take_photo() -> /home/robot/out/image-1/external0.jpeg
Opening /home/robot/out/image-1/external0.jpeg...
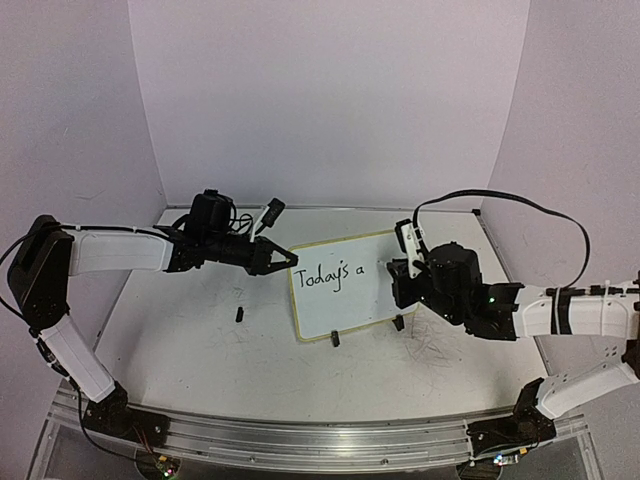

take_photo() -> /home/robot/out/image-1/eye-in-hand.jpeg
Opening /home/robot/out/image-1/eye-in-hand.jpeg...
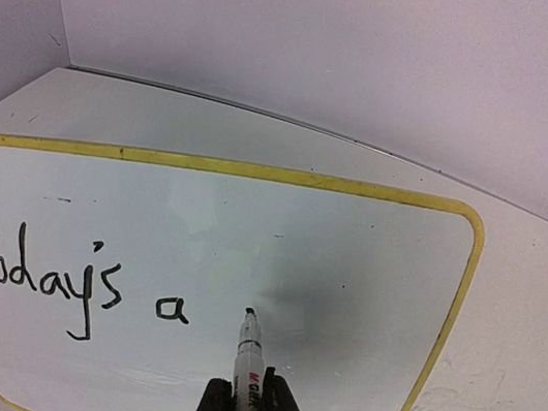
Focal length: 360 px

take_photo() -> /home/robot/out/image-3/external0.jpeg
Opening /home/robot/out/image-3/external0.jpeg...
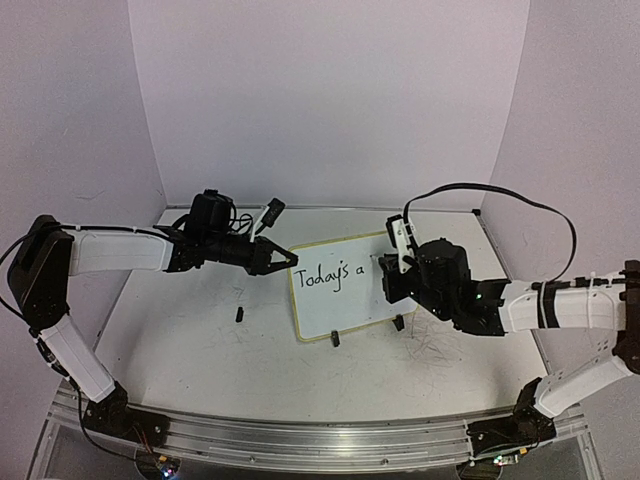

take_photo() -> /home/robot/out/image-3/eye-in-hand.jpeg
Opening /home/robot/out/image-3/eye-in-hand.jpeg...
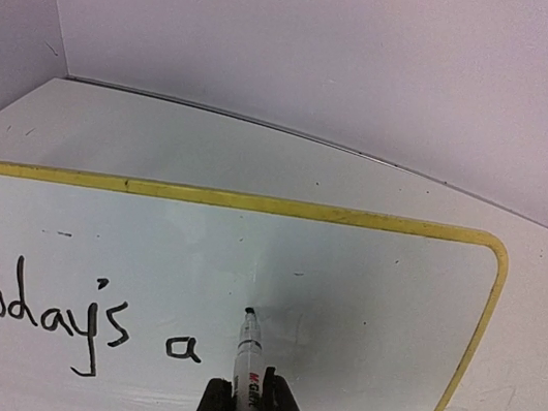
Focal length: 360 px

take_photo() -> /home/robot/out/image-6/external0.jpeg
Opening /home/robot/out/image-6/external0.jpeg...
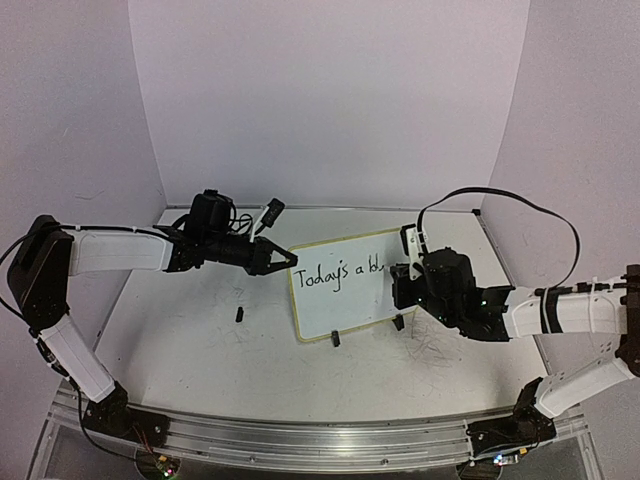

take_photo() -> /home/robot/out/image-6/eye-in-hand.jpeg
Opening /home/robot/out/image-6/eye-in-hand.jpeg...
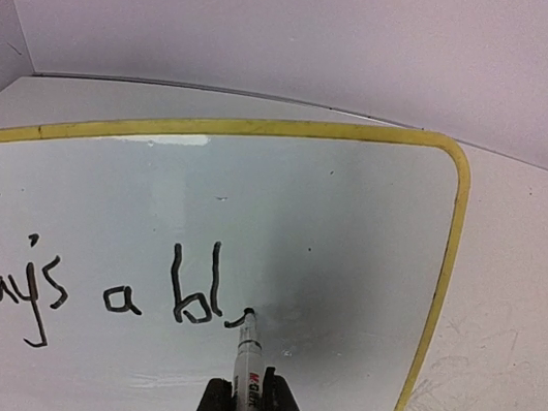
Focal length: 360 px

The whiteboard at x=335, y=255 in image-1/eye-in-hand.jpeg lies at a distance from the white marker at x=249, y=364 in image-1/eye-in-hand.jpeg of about 69mm.
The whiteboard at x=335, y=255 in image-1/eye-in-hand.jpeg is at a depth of 157mm.
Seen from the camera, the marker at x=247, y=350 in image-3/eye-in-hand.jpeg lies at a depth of 114mm.
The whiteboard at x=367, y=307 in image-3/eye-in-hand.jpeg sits 148mm from the camera.
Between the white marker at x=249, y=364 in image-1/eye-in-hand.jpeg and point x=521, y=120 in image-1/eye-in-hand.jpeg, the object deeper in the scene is point x=521, y=120 in image-1/eye-in-hand.jpeg.
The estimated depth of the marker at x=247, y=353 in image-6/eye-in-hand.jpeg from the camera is 109mm.
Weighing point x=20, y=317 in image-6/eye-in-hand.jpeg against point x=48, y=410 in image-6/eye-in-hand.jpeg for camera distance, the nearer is point x=20, y=317 in image-6/eye-in-hand.jpeg.
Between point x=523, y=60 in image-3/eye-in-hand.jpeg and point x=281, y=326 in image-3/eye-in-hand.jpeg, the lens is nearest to point x=281, y=326 in image-3/eye-in-hand.jpeg.
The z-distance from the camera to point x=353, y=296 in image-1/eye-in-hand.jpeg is 163mm.
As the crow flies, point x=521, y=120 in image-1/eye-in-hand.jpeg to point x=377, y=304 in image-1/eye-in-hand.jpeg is 464mm.
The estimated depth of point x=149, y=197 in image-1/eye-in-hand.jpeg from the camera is 149mm.
